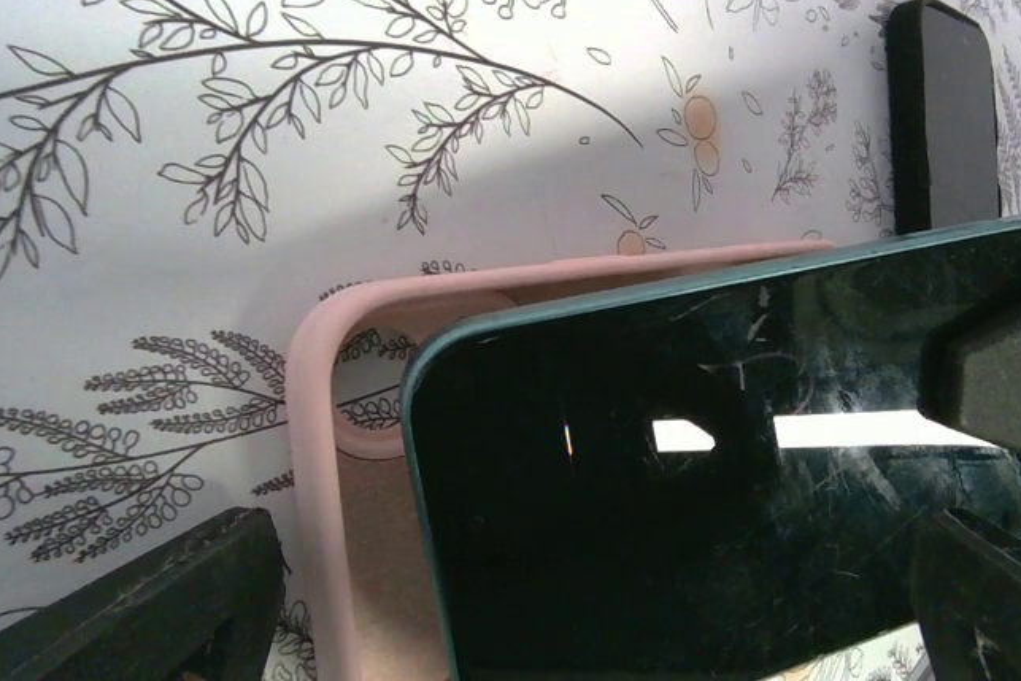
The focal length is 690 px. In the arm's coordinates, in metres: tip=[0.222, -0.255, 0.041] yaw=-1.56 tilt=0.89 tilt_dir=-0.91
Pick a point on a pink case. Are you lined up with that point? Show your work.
Pink case: pixel (370, 594)
Where the gripper would land if it went straight down: (570, 538)
Gap right in the image ≈ -0.016 m
Gap up in the image ≈ -0.012 m
Image right, in the arm's axes = (cos(yaw), sin(yaw)) = (cos(-1.56), sin(-1.56)) = (0.011, -1.000)
Image up, in the arm's axes = (-sin(yaw), cos(yaw)) = (1.000, 0.011)
Move = gap right × image right + gap up × image up = -0.016 × (0.011, -1.000) + (-0.012) × (1.000, 0.011) = (-0.012, 0.016) m
Goal = tip + move = (0.222, -0.255) + (-0.012, 0.016) = (0.210, -0.239) m
Length of the move = √((-0.012)² + 0.016²) = 0.02000 m
Lined up (within 0.02 m)? 0.02000 ≥ 0.02, so no
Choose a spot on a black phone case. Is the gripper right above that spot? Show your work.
Black phone case: pixel (912, 173)
Where the gripper would land if it went straight down: (570, 538)
Gap right in the image ≈ 0.180 m
Gap up in the image ≈ 0.084 m
Image right, in the arm's axes = (cos(yaw), sin(yaw)) = (cos(-1.56), sin(-1.56)) = (0.011, -1.000)
Image up, in the arm's axes = (-sin(yaw), cos(yaw)) = (1.000, 0.011)
Move = gap right × image right + gap up × image up = 0.180 × (0.011, -1.000) + 0.084 × (1.000, 0.011) = (0.086, -0.179) m
Goal = tip + move = (0.222, -0.255) + (0.086, -0.179) = (0.308, -0.434) m
Length of the move = √(0.086² + (-0.179)²) = 0.199 m
Lined up (within 0.02 m)? 0.199 ≥ 0.02, so no
